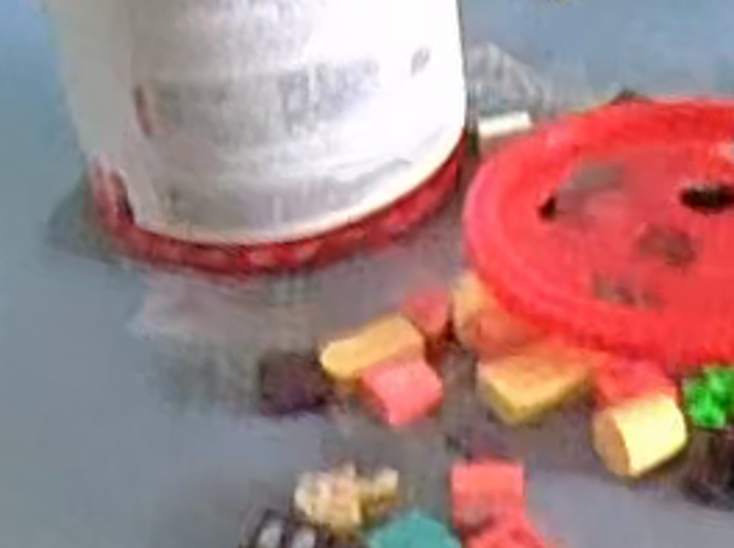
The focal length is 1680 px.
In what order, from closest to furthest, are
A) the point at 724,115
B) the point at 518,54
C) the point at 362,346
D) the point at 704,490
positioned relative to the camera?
1. the point at 704,490
2. the point at 362,346
3. the point at 724,115
4. the point at 518,54

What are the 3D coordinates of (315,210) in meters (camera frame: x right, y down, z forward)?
(-0.026, -0.033, 0.861)

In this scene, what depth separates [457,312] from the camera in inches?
31.62

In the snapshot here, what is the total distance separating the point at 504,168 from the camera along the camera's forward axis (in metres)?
0.888

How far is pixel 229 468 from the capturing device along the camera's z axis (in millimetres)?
757

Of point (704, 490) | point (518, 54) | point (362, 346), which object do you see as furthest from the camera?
point (518, 54)

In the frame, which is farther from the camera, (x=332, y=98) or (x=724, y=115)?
(x=724, y=115)

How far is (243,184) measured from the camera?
0.841 metres

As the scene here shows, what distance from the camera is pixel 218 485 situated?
0.749m

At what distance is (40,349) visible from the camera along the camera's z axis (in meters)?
0.853

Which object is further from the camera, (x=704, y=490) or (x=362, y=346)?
(x=362, y=346)

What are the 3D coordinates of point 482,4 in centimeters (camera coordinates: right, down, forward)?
(7.7, -18.0, 111.2)

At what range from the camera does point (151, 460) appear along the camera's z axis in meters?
0.770

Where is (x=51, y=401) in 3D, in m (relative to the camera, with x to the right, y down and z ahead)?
(-0.153, 0.062, 0.814)

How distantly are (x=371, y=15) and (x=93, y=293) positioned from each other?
215 millimetres

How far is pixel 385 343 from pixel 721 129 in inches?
9.19

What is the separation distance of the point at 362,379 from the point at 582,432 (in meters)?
0.108

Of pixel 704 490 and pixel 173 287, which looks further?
pixel 173 287

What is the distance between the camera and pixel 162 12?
0.770 meters

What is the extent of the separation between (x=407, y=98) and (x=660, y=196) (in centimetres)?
13.9

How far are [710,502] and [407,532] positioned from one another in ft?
0.431

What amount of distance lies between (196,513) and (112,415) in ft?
0.293

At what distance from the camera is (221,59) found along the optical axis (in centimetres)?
79.4
